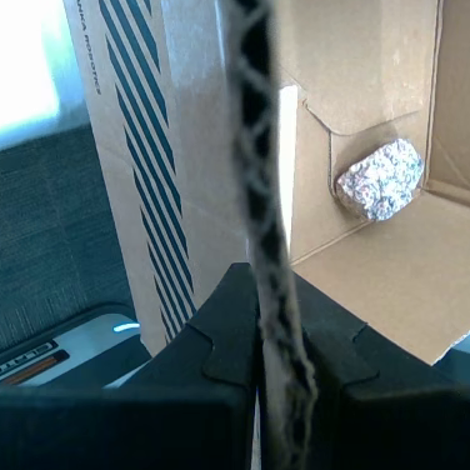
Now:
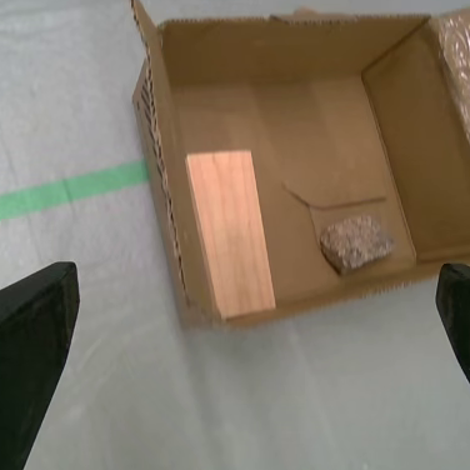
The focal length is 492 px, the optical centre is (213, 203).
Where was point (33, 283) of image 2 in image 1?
on the gripper
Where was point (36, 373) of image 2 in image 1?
on the gripper
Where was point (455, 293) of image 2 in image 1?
on the gripper
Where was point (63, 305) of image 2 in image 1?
on the gripper
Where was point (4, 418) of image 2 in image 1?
on the gripper
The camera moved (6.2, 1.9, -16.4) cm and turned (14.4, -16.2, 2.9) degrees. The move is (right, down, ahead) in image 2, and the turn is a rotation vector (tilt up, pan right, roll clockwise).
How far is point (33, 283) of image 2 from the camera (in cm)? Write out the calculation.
Match in image 1: it moves with the camera, so can't triangulate
Depth ≈ 9.0 cm
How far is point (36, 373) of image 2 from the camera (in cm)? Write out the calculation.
Match in image 1: it moves with the camera, so can't triangulate
Depth ≈ 8.5 cm
